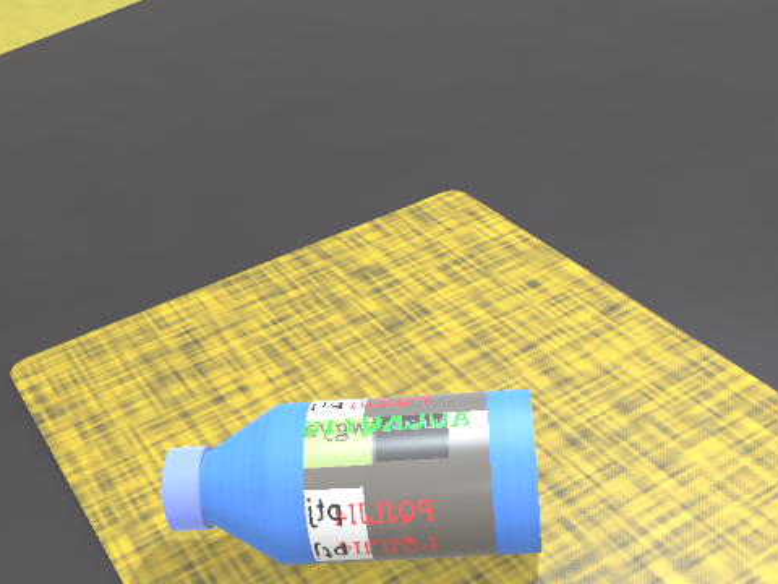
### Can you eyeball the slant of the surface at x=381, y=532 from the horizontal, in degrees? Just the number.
86

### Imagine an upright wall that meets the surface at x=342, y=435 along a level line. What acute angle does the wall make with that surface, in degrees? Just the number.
75

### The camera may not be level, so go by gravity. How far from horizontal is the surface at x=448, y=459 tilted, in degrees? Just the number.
37

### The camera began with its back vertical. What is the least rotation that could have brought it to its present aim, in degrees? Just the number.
33

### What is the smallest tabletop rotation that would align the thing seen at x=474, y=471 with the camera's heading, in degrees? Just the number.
84

